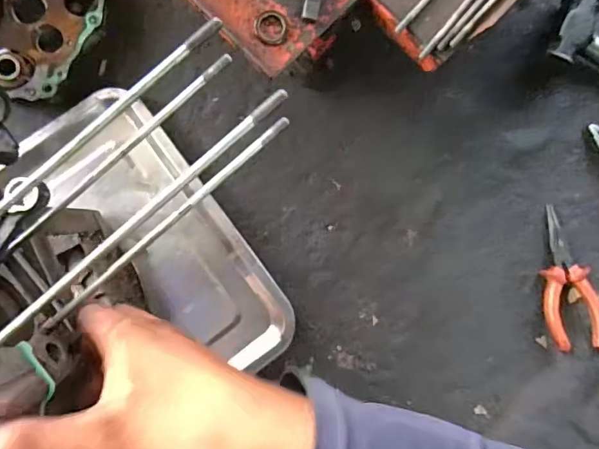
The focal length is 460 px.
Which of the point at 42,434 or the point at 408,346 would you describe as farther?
the point at 408,346

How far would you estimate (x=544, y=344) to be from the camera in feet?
1.806

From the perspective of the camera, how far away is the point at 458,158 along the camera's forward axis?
57.0 centimetres

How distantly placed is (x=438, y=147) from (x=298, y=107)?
0.178 metres

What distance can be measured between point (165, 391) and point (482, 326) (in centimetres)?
44.2

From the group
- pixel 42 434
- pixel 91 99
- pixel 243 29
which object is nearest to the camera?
pixel 42 434

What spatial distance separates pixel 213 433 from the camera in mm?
195

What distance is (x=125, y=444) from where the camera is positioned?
18.2 cm

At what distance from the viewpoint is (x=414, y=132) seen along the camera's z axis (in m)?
0.558

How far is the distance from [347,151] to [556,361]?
323mm

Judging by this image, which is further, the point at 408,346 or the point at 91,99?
the point at 408,346

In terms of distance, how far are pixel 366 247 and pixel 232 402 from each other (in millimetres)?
361

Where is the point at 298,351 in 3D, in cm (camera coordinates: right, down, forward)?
(-0.3, 13.9, 52.6)

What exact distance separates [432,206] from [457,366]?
0.182m

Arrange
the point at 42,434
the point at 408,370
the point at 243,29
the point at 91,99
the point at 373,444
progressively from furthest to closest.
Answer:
the point at 408,370
the point at 91,99
the point at 243,29
the point at 373,444
the point at 42,434

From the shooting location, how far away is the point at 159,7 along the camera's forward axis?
0.504 meters

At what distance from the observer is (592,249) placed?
0.566m

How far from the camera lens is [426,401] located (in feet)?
1.778

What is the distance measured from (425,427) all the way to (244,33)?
299 mm

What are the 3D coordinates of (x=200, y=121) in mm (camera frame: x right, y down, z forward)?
(-115, -120, 522)

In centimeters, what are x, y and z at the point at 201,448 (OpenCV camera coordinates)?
(-4.0, 9.0, 19.1)

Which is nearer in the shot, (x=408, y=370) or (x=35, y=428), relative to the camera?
(x=35, y=428)

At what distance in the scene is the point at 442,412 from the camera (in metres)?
0.543
